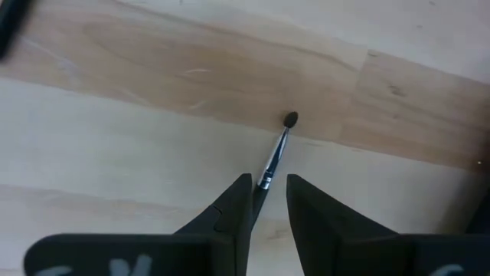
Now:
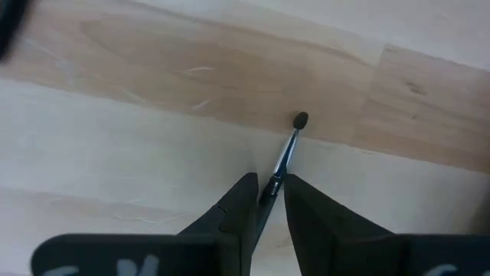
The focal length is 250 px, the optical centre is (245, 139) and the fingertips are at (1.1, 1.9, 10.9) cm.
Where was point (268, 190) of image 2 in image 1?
[261, 185]
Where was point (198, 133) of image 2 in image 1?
[196, 132]
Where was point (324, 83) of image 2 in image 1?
[312, 86]
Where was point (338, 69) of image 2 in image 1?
[326, 72]
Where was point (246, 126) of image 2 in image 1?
[241, 125]
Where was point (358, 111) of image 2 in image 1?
[344, 111]
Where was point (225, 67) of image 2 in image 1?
[221, 70]
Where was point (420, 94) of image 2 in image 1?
[400, 96]
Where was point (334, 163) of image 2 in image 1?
[321, 159]
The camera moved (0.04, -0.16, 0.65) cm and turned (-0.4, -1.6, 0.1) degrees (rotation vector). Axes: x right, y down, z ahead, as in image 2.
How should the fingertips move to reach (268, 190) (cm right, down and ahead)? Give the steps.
Same point in image 1: (261, 185)
Lens distortion: small
Without the rotation = (261, 185) rotated by (0.4, 1.6, -0.1) degrees = (268, 183)
Parallax in y = 183 - 190 = -7 px, too small to triangulate
Depth by eye: about 10.6 cm
Right of the camera = (x - centre x) * depth / focal length = (268 - 245) * 10.6 / 250 = 1.0 cm
Down from the camera = (y - centre y) * depth / focal length = (190 - 139) * 10.6 / 250 = 2.2 cm
From the fingertips = (right, down, depth) - fingertips = (1.0, 2.2, 10.6) - (1.1, 1.9, 10.9) = (-0.1, 0.3, -0.3) cm
Between the fingers? yes
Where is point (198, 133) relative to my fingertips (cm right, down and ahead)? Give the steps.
Same point in image 1: (196, 132)
Lens distortion: small
Without the rotation = (196, 132) rotated by (0.4, 1.6, -0.1) degrees = (203, 130)
Parallax in x = 203 - 198 = 5 px, too small to triangulate
Depth by eye: about 9.6 cm
Right of the camera = (x - centre x) * depth / focal length = (198 - 245) * 9.6 / 250 = -1.8 cm
Down from the camera = (y - centre y) * depth / focal length = (133 - 139) * 9.6 / 250 = -0.2 cm
From the fingertips = (right, down, depth) - fingertips = (-1.8, -0.2, 9.6) - (1.1, 1.9, 10.9) = (-2.9, -2.1, -1.3) cm
Between the fingers? no
